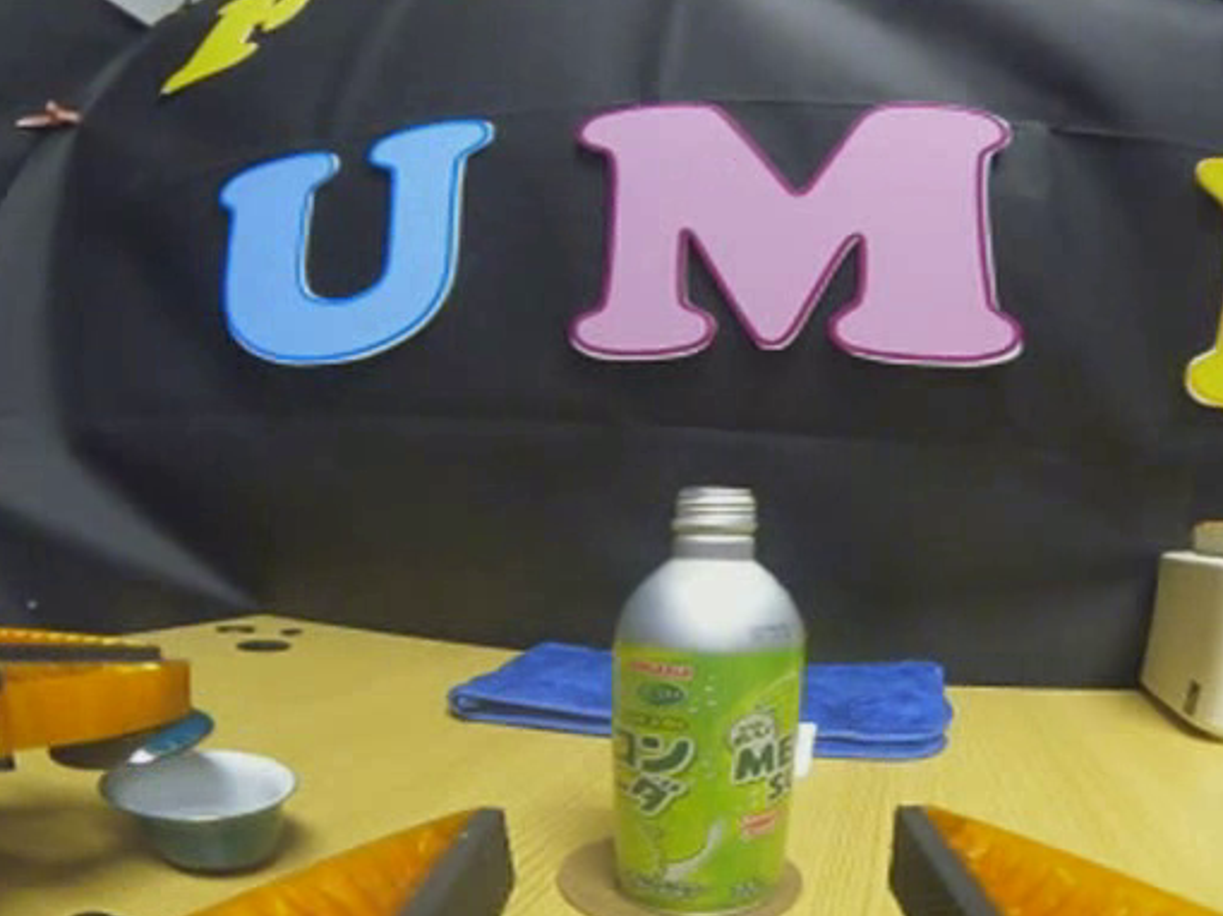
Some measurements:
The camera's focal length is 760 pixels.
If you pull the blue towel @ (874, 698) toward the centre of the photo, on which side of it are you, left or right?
left
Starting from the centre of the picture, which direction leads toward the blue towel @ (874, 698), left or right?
right
